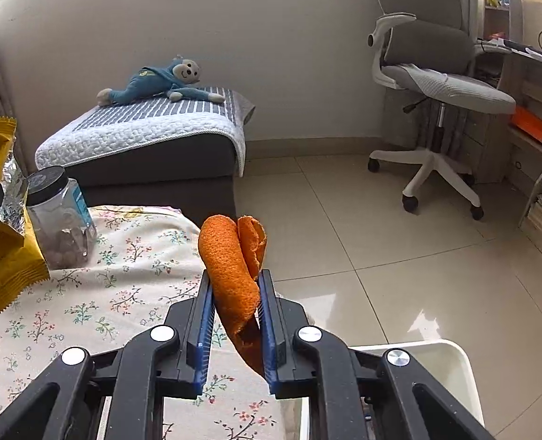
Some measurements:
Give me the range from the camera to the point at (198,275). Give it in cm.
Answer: 41 centimeters
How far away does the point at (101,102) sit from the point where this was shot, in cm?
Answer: 80 centimeters
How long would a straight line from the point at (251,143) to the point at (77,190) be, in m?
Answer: 0.98 meters
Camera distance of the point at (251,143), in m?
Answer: 1.30 meters
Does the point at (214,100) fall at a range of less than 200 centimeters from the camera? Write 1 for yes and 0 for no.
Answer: 1
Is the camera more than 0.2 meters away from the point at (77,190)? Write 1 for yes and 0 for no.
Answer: 1
